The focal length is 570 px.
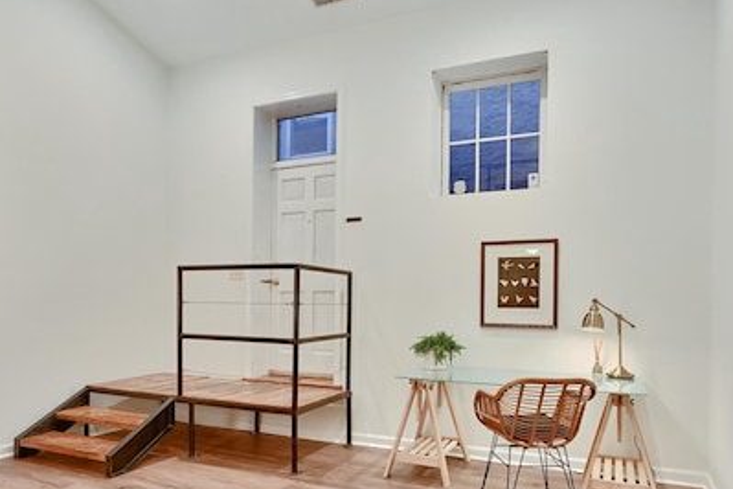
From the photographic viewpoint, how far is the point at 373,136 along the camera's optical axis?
4.64 meters

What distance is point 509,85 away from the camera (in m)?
4.48

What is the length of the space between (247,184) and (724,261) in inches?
143

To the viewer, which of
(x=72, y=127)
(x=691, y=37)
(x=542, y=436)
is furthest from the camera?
(x=72, y=127)

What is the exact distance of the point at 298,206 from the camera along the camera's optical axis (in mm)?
5137

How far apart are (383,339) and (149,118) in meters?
3.05

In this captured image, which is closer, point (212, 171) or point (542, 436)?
point (542, 436)

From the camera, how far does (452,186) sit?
453 cm

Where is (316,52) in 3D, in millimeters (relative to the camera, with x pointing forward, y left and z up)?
(4927, 430, 1597)

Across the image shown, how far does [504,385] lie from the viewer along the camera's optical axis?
3.06m

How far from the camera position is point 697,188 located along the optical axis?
373cm

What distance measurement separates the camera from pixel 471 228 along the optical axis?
168 inches

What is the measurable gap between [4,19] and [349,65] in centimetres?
259

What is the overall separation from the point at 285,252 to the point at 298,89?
4.66ft

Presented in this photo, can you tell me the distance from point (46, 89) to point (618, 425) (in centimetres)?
477

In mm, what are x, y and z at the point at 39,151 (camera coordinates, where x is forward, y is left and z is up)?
(4340, 2538, 708)

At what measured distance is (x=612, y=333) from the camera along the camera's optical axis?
3.83 metres

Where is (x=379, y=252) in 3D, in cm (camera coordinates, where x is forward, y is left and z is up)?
(453, -9, -8)

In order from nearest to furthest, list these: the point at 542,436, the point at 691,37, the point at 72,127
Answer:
the point at 542,436, the point at 691,37, the point at 72,127

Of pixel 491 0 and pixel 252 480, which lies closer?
pixel 252 480

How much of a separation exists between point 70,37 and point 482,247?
3716 mm

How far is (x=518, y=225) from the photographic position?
13.6ft

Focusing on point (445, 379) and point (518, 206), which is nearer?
point (445, 379)
